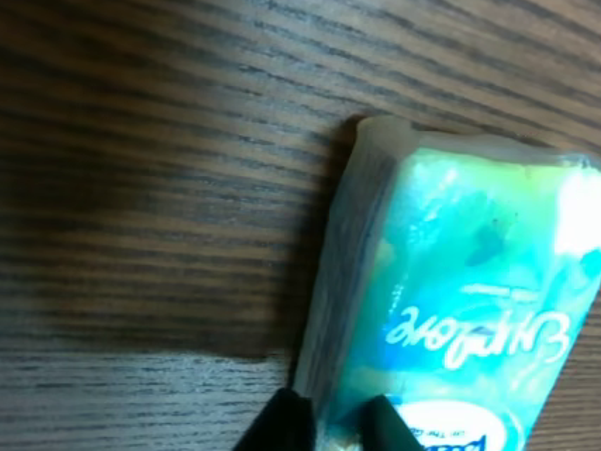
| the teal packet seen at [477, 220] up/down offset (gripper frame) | up by 4 centimetres |
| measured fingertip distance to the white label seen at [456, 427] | 3 centimetres |
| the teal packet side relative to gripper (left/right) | right |
